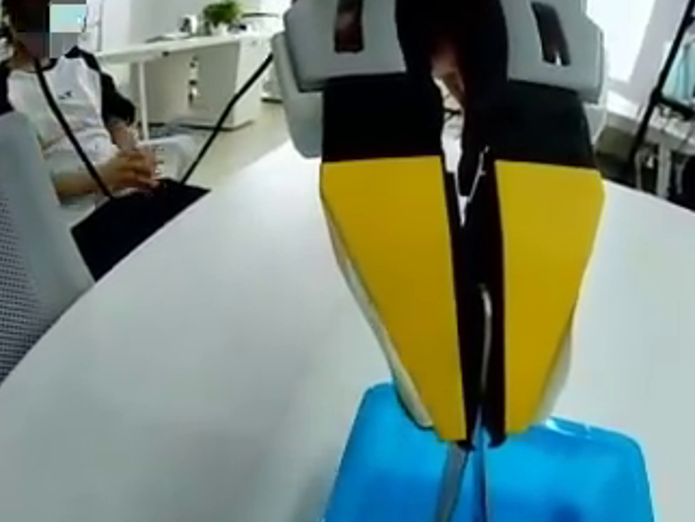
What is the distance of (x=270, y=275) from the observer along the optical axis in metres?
0.347

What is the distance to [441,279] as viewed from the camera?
0.073m

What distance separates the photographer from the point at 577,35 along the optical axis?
3.62 inches

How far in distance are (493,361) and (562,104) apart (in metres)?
0.055

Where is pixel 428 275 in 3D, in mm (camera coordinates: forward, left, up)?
(73, -13, -2)

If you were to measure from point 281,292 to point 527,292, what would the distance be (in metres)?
0.269

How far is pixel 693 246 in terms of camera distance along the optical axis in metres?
0.494

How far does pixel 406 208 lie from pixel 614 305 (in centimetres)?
35.1

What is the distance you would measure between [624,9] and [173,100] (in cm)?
384.4

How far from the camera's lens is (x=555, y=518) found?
6.77 inches

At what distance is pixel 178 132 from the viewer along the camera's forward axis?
10.990 ft

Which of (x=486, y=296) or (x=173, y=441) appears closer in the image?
(x=486, y=296)

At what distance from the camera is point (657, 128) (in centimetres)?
165.6

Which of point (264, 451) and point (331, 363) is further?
point (331, 363)

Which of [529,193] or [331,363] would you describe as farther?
[331,363]

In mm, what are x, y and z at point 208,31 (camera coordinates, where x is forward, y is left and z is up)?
(3309, 1249, 1885)

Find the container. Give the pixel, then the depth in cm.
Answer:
(588, 503), 16.6 cm

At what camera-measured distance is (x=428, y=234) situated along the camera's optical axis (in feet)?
0.244
